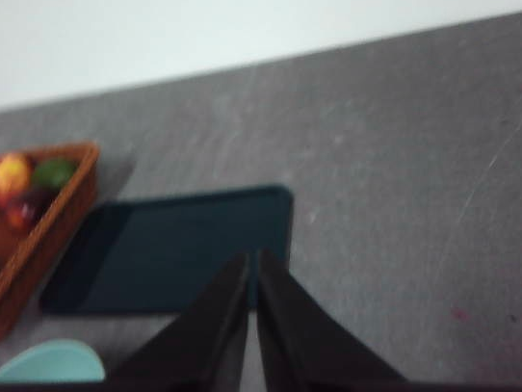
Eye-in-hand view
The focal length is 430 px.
From the wrist cam's viewpoint, getting the tool on the plate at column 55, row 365 means going down.
Horizontally, the plate is offset from the gripper to the left.
The axial distance from the jaws to the plate is 7 in.
